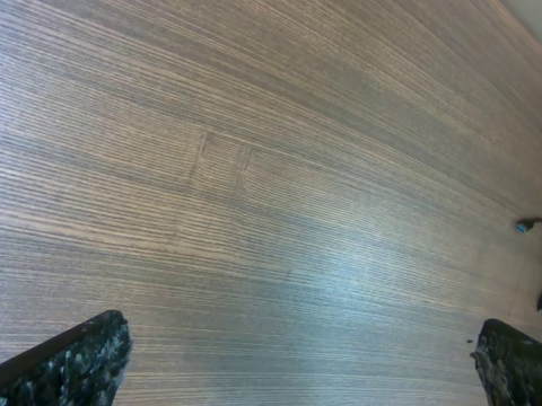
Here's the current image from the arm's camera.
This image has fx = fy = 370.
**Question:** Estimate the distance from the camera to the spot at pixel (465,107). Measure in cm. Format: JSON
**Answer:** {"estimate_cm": 40.7}

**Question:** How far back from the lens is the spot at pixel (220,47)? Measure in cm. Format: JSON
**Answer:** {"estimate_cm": 28.1}

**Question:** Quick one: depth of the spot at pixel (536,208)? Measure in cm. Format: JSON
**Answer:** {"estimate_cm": 49.1}

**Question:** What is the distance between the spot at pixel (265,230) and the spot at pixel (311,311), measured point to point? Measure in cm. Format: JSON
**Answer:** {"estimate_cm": 9.1}

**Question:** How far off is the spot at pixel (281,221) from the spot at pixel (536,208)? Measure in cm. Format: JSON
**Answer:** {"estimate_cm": 41.6}

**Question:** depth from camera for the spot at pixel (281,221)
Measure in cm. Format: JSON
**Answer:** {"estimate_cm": 31.4}

